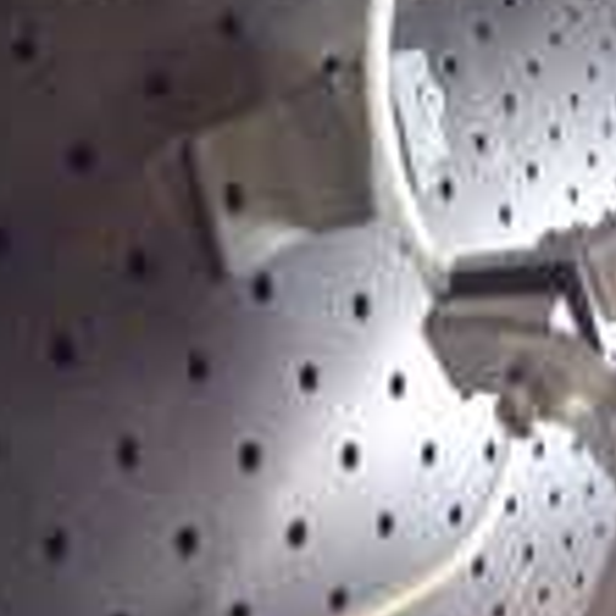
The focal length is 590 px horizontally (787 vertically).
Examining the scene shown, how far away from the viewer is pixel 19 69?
0.119m

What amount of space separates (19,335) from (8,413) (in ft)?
0.044

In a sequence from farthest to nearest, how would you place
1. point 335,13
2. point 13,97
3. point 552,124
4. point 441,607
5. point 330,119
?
point 552,124, point 441,607, point 335,13, point 330,119, point 13,97

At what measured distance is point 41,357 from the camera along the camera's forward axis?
0.123 m

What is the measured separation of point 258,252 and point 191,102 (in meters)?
0.034

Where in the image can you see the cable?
(391, 169)

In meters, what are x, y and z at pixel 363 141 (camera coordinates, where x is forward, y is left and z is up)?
(0.138, -0.013, 0.030)

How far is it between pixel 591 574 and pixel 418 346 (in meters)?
0.165

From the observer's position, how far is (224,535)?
15.0cm

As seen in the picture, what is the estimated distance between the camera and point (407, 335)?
0.186m

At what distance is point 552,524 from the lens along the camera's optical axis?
24.2cm

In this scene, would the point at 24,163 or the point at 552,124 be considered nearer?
the point at 24,163

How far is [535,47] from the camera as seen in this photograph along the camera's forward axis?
0.752 ft

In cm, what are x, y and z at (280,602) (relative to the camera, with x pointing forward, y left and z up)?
(16.0, 0.8, -6.4)

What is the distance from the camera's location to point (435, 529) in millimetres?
196

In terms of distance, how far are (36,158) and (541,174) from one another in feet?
0.637

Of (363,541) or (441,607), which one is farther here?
(441,607)

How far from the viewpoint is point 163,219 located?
14.0 centimetres
